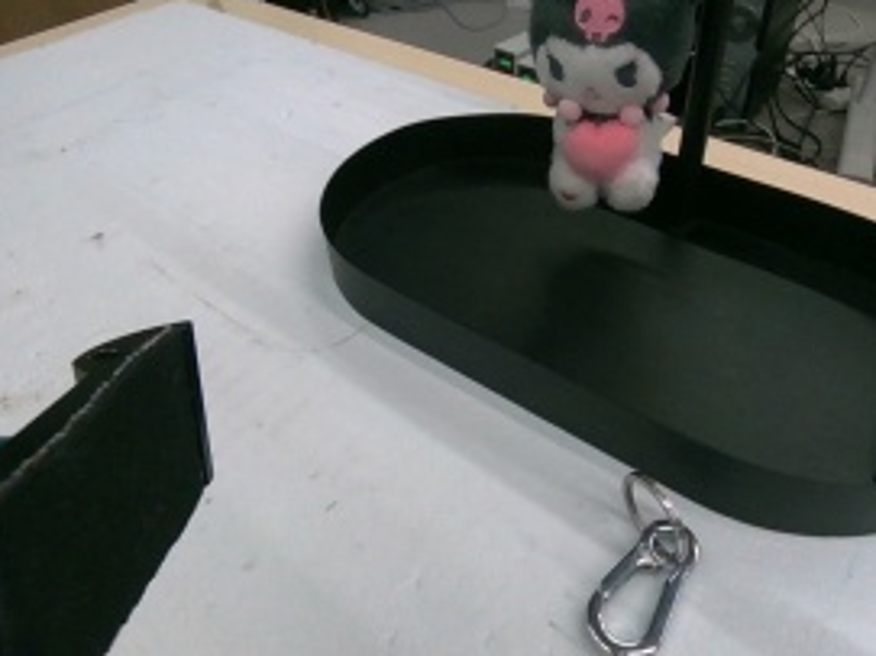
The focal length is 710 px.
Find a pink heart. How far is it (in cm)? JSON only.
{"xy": [602, 140], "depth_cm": 28.7}
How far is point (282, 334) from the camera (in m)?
0.310
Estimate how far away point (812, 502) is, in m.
0.216
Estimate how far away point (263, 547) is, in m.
0.234
